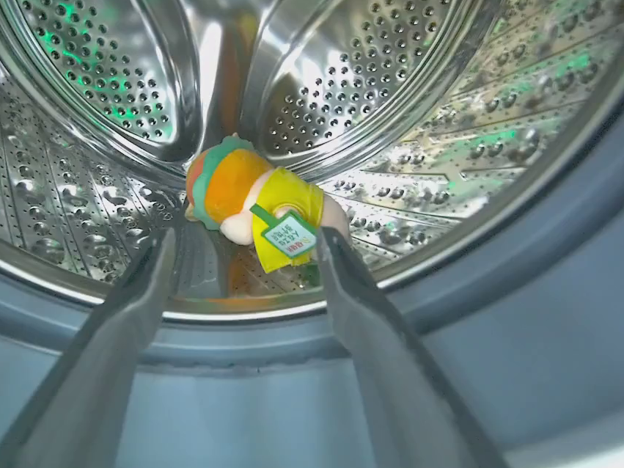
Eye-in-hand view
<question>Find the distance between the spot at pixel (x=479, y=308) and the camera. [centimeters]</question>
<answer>~14.7 cm.</answer>
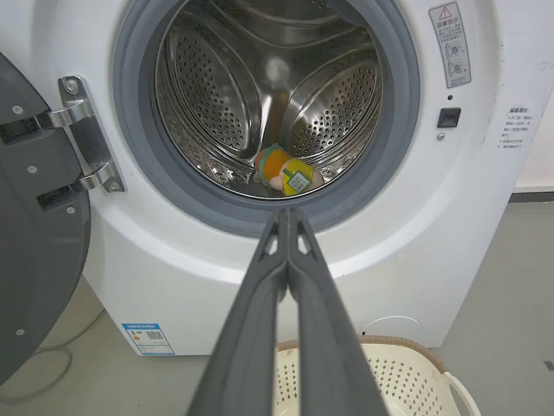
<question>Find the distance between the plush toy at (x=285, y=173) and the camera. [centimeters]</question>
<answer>~60.3 cm.</answer>
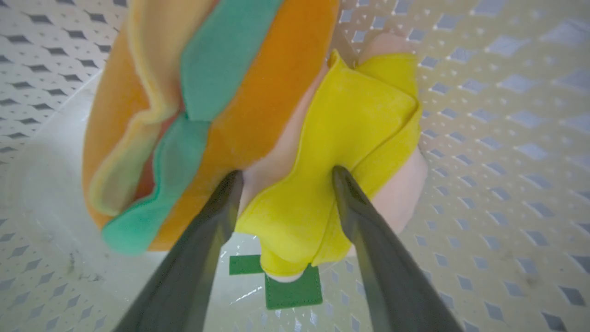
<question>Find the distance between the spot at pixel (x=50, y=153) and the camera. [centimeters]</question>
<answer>~14.5 cm.</answer>
